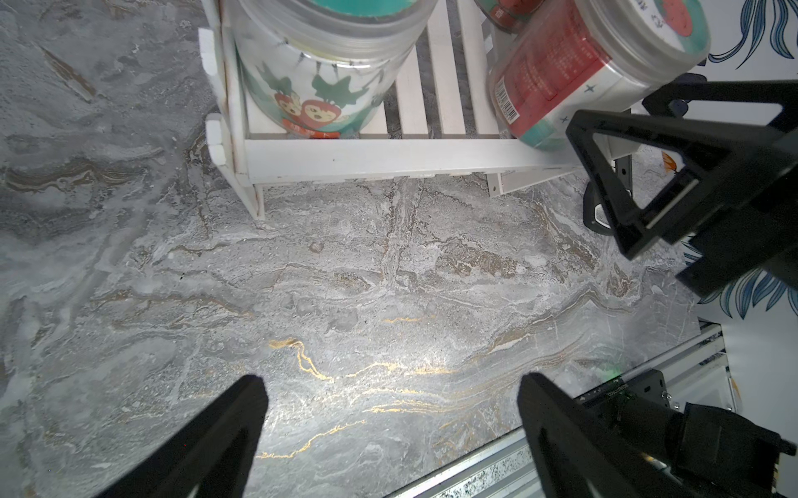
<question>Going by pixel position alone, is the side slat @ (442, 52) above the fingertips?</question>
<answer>Yes.</answer>
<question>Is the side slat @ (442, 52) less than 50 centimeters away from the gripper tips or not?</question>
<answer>Yes.</answer>
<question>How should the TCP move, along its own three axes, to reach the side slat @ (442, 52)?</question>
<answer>Right by 3.6 centimeters, up by 10.7 centimeters and forward by 17.7 centimeters.</answer>
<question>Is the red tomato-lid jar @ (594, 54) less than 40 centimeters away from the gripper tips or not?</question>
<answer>Yes.</answer>
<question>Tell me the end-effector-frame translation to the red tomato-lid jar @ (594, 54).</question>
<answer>Right by 10.8 centimeters, up by 10.1 centimeters and forward by 11.1 centimeters.</answer>
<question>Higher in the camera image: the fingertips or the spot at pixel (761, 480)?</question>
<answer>The fingertips.</answer>
